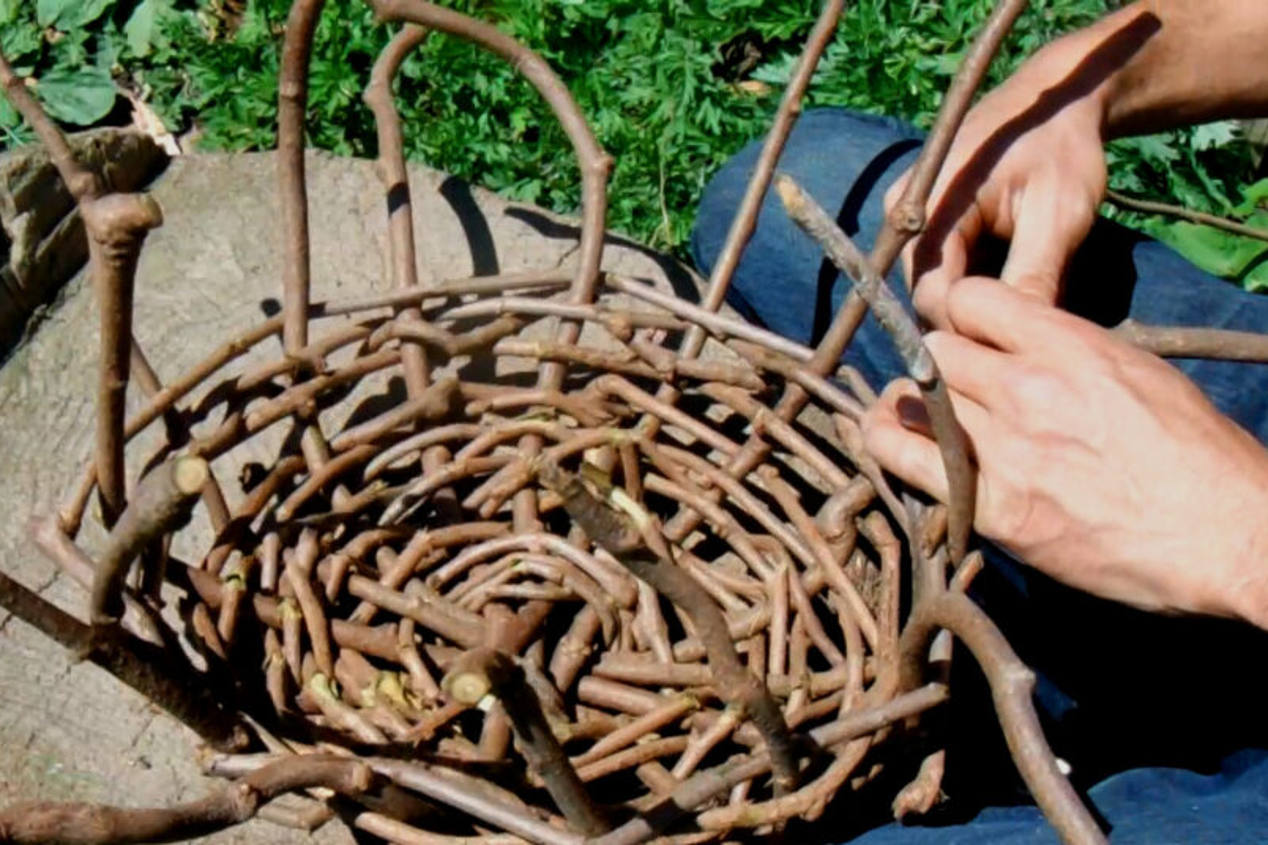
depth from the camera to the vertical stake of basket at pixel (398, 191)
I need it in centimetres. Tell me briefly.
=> Roughly 111 centimeters from the viewpoint.
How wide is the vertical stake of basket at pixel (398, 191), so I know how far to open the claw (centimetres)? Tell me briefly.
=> roughly 1 centimeter
